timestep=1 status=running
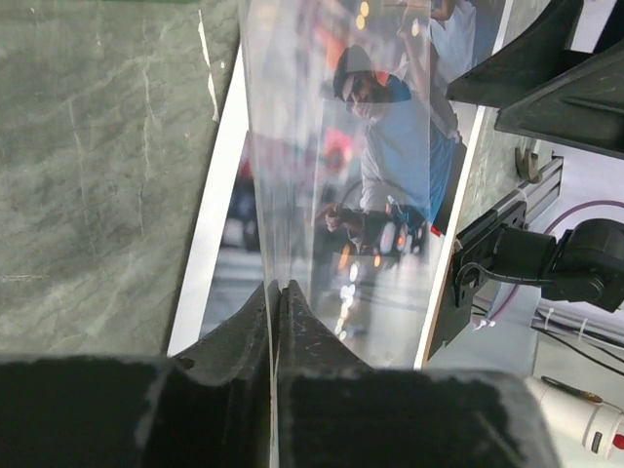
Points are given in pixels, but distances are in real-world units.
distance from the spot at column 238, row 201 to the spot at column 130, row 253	6cm
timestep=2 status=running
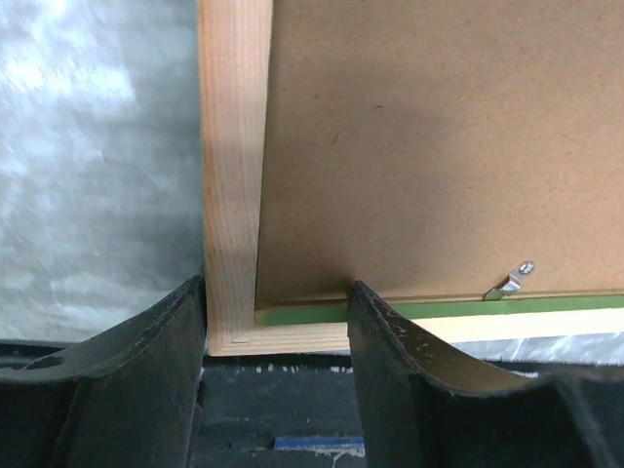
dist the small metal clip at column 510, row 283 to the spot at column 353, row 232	8cm
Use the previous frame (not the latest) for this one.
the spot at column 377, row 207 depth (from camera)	32cm
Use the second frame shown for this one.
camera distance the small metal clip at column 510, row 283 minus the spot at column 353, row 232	3cm
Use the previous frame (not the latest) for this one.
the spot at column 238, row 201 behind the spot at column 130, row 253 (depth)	3cm
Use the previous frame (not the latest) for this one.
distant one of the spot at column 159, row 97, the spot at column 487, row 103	the spot at column 487, row 103
